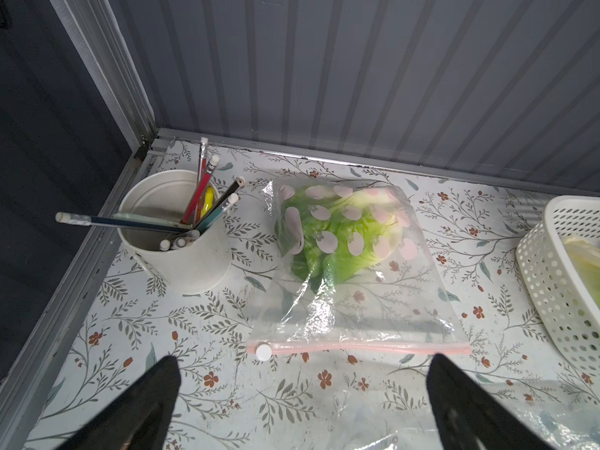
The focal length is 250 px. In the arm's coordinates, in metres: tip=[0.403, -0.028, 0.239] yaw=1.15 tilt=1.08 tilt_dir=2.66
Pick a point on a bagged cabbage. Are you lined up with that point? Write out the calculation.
Bagged cabbage: pixel (383, 314)
Going straight down, the gripper lands at: (280, 397)
Offset right in the image ≈ 0.134 m
Offset up in the image ≈ 0.086 m
Image right, in the arm's axes = (cos(yaw), sin(yaw)) = (cos(1.15), sin(1.15)) = (0.408, 0.913)
Image up, in the arm's axes = (-sin(yaw), cos(yaw)) = (-0.913, 0.408)
Move = offset right × image right + offset up × image up = 0.134 × (0.408, 0.913) + 0.086 × (-0.913, 0.408) = (-0.024, 0.157) m
Target = tip + move = (0.403, -0.028) + (-0.024, 0.157) = (0.379, 0.129) m
Distance to move = √((-0.024)² + 0.157²) = 0.159 m
Lined up (within 0.02 m)? 0.159 ≥ 0.02, so no
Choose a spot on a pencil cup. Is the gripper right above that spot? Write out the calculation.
Pencil cup: pixel (193, 267)
Going straight down, the gripper lands at: (280, 397)
Offset right in the image ≈ -0.097 m
Offset up in the image ≈ 0.102 m
Image right, in the arm's axes = (cos(yaw), sin(yaw)) = (cos(1.15), sin(1.15)) = (0.408, 0.913)
Image up, in the arm's axes = (-sin(yaw), cos(yaw)) = (-0.913, 0.408)
Move = offset right × image right + offset up × image up = -0.097 × (0.408, 0.913) + 0.102 × (-0.913, 0.408) = (-0.133, -0.047) m
Target = tip + move = (0.403, -0.028) + (-0.133, -0.047) = (0.270, -0.075) m
Distance to move = √((-0.133)² + (-0.047)²) = 0.141 m
Lined up (within 0.02 m)? 0.141 ≥ 0.02, so no
